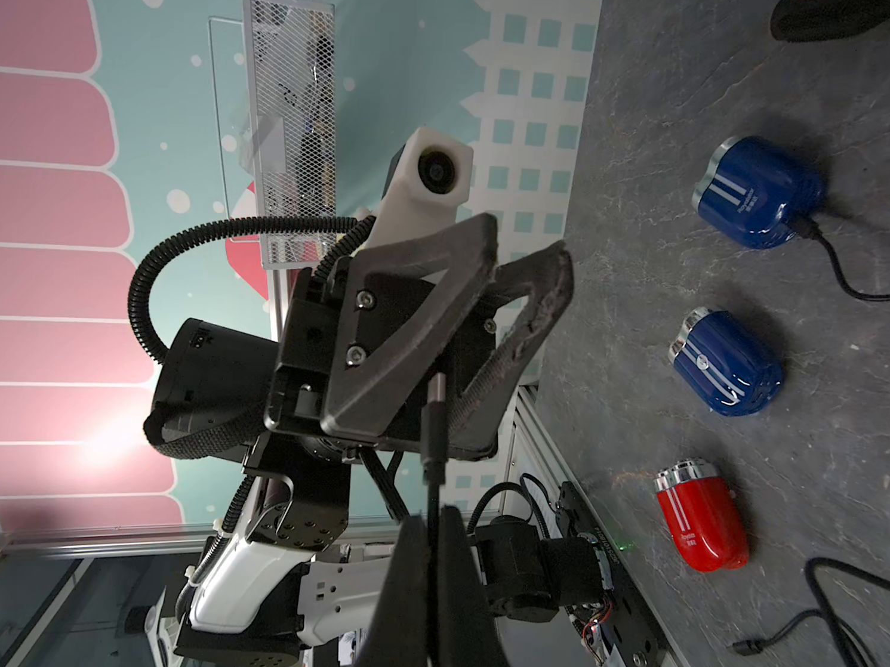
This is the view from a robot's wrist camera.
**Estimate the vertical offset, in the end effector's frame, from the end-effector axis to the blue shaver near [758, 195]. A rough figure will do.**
0.04 m up

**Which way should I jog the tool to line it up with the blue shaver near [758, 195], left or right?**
right

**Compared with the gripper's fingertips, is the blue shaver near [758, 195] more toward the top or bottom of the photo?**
top

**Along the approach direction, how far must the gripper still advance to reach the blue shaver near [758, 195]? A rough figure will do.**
0.20 m

